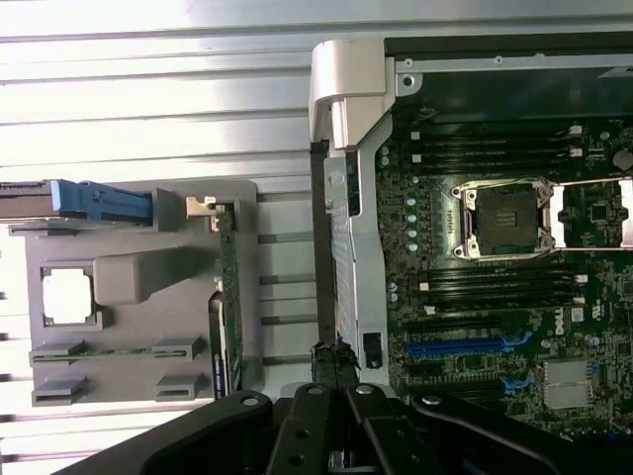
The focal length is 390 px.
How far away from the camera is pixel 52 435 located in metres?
0.378

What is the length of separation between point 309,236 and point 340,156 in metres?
0.156

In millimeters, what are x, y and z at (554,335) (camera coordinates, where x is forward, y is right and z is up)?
(369, 228, -90)

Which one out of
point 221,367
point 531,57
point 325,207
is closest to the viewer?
point 531,57

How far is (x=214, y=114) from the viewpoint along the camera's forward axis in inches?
14.59

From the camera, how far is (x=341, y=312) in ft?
0.978

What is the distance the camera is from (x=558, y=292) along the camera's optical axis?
361 millimetres

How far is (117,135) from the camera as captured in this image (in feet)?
1.213

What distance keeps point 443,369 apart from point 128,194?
0.315 meters

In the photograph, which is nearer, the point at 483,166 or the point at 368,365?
the point at 368,365

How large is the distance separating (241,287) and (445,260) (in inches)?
7.62

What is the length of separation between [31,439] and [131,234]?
22.8 cm

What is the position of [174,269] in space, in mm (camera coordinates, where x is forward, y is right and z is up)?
(318, -115, -23)

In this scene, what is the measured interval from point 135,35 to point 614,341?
21.51 inches

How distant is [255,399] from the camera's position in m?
0.102

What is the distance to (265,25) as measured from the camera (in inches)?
14.50

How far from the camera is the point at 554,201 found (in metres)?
0.355

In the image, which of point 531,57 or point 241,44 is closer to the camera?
point 531,57

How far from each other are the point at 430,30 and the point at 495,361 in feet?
1.058

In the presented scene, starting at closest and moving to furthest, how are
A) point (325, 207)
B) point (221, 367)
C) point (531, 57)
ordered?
point (531, 57), point (221, 367), point (325, 207)

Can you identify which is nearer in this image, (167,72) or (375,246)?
(375,246)

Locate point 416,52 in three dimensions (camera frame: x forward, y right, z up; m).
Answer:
(0.207, 0.054, 0.101)

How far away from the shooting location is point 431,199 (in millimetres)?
356
